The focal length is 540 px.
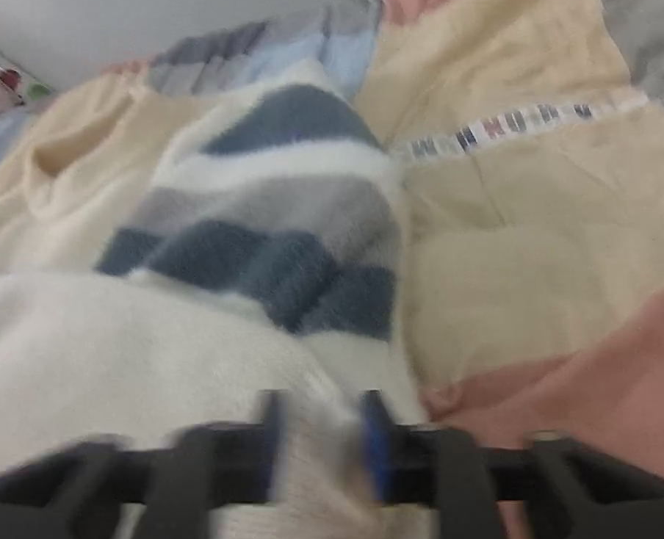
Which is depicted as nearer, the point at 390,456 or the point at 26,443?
the point at 390,456

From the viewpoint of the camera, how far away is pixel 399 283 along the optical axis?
0.725 feet

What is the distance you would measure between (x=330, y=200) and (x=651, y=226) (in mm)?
158

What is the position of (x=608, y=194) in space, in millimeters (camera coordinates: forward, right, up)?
(262, 146, 39)

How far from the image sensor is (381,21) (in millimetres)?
522

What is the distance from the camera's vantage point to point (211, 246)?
249mm

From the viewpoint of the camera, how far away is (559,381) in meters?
0.18

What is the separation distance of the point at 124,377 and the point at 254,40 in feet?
1.60

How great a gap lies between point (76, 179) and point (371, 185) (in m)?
0.33

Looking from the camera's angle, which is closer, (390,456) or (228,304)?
(390,456)

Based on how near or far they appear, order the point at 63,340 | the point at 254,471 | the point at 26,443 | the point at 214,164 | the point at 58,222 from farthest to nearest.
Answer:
the point at 58,222 > the point at 214,164 > the point at 63,340 > the point at 26,443 > the point at 254,471

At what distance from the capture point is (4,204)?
49.1 centimetres

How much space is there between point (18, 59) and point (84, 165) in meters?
1.75

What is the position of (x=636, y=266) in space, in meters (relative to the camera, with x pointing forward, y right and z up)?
(0.220, 0.137, 0.002)

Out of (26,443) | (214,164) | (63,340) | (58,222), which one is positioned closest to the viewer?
(26,443)

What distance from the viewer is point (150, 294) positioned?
0.24 metres

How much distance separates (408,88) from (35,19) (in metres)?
1.79

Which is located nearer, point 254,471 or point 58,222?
point 254,471

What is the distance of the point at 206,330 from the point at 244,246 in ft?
0.15

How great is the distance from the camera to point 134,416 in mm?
188

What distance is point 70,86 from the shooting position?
178.3 centimetres

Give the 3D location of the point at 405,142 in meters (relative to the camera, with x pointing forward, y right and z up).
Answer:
(0.357, 0.049, 0.085)

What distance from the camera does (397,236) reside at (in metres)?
0.23
